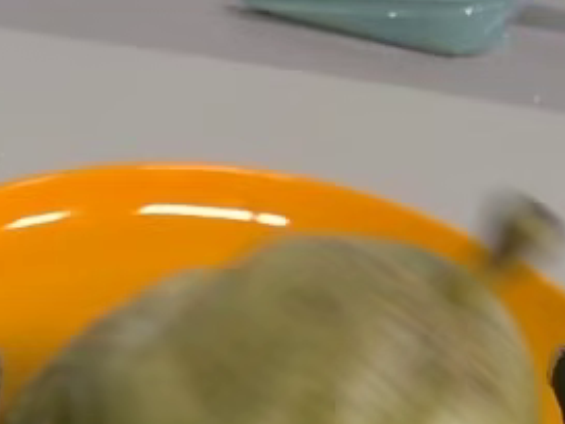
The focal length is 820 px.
From where the picture was taken, the point at (174, 352) is about 8.0 centimetres away.
The camera's distance to the point at (143, 58) comes out to 31.2 centimetres.
The depth of the point at (363, 69) is 35.1 centimetres.
The distance between the lens and the point at (27, 240) is 18.9 centimetres.
Between the point at (141, 383) and the point at (270, 13), the nearer to the camera turns out to be the point at (141, 383).
The point at (400, 402) has a depth from the camera of 7.5 centimetres.
